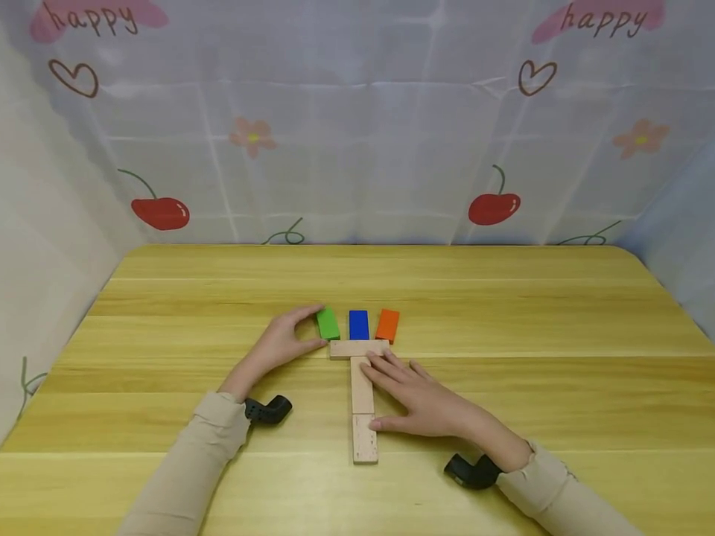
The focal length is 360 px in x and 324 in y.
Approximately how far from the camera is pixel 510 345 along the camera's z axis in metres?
0.548

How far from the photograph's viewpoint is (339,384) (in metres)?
0.495

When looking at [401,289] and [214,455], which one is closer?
[214,455]

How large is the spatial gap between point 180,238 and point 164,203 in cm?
8.5

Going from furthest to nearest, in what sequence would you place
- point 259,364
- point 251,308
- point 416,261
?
point 416,261 > point 251,308 > point 259,364

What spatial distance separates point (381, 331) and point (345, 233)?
24.3 cm

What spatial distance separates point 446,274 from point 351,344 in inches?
9.45

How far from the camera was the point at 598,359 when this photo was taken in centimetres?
54.1

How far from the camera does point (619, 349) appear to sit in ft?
1.824

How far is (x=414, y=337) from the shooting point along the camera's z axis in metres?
0.553

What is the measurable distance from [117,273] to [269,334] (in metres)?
0.363

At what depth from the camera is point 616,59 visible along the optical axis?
1.615ft

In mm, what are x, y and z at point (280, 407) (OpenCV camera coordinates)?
(-97, 195, 444)

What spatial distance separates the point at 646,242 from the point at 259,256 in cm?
73.1

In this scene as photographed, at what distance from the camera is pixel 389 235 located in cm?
70.4

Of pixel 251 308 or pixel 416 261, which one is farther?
pixel 416 261

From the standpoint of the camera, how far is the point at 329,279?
2.108 ft

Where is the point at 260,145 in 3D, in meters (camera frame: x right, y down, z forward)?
(-0.152, -0.212, 0.549)

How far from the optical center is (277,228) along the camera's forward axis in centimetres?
68.8

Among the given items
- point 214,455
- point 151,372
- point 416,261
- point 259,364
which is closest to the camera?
point 214,455

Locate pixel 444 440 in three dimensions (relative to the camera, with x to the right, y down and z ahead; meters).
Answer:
(0.108, 0.240, 0.447)

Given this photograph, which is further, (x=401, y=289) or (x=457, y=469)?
(x=401, y=289)

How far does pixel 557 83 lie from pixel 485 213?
24.6 cm
